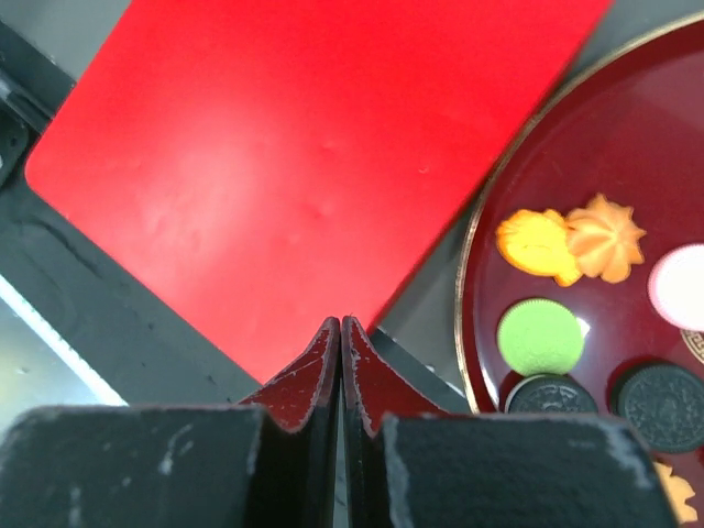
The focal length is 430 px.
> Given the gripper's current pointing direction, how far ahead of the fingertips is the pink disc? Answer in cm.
For the fingertips to be even with the pink disc, the arm must advance 5.4 cm.
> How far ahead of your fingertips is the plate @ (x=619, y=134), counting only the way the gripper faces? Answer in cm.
Moving straight along its axis, the tool tip reaches the level of the plate after 12.4 cm.
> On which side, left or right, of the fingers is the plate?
Relative to the end effector, the plate falls on the right.
